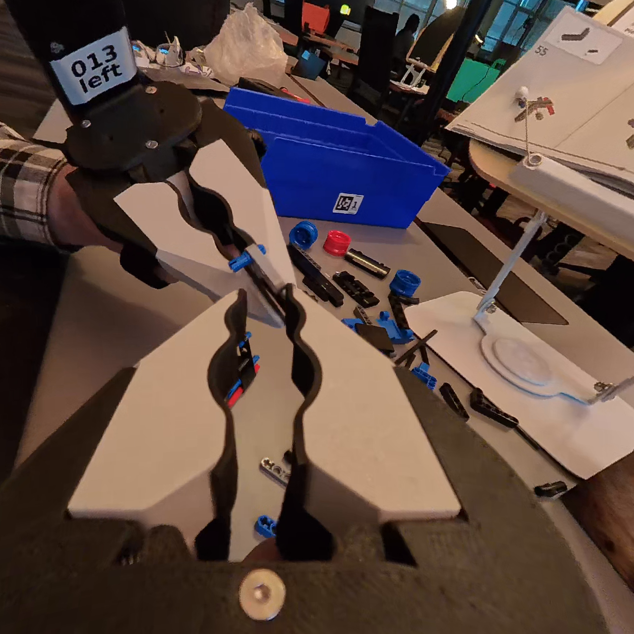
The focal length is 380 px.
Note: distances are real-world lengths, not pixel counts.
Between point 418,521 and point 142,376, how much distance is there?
0.064 m

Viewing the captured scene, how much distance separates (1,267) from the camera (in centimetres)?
25.9

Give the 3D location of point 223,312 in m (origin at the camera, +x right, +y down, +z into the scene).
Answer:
(-0.029, -0.002, 0.112)

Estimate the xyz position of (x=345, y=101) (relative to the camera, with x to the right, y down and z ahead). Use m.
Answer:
(0.069, -0.658, 1.211)

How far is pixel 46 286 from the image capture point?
0.886 feet

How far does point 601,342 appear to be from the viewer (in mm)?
554

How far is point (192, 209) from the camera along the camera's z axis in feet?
0.669

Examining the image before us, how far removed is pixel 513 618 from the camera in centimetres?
5.4

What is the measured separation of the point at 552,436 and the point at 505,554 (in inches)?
13.96

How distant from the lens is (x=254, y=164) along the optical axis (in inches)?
7.31

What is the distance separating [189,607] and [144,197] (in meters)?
0.173

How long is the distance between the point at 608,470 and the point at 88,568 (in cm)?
33.4

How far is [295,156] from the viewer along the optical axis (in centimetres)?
47.0

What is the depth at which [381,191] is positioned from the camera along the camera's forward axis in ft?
1.853

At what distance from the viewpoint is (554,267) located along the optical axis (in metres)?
2.747

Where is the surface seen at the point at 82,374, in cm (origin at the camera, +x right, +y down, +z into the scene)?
(-16.3, 3.9, 24.2)

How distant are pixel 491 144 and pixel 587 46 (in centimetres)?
10.5
